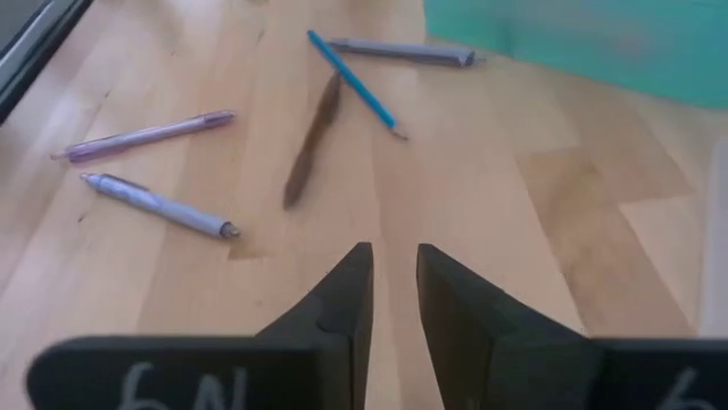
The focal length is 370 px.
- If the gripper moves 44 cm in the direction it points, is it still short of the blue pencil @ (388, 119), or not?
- no
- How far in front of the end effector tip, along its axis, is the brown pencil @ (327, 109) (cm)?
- ~20 cm
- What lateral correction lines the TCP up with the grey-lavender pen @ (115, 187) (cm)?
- 18 cm to the left
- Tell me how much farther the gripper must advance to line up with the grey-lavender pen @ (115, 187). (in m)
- ~0.15 m
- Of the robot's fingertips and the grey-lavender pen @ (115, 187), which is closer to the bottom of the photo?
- the robot's fingertips
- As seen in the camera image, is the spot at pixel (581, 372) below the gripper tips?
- yes
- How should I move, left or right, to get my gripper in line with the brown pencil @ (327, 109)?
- left
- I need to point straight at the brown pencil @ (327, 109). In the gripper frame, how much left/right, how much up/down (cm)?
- 4 cm to the left; 2 cm up
